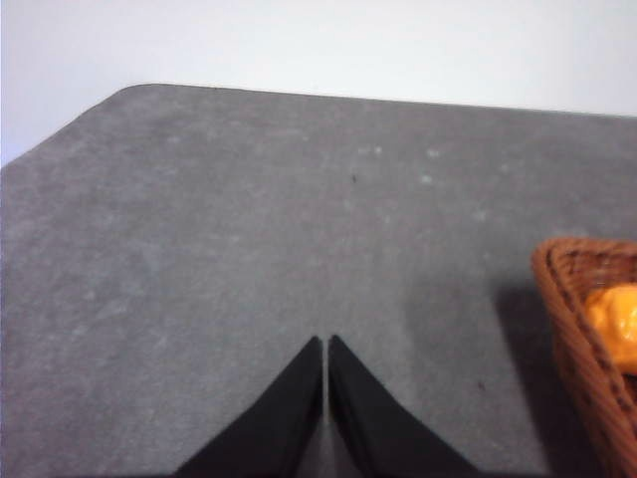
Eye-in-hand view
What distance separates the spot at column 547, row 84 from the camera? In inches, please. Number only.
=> 27.8
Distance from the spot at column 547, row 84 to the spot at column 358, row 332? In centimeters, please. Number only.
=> 59.9
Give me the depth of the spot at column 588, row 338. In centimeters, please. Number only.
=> 21.1
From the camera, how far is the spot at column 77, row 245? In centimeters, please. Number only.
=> 35.5
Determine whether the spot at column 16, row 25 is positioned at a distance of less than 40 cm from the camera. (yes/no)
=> no
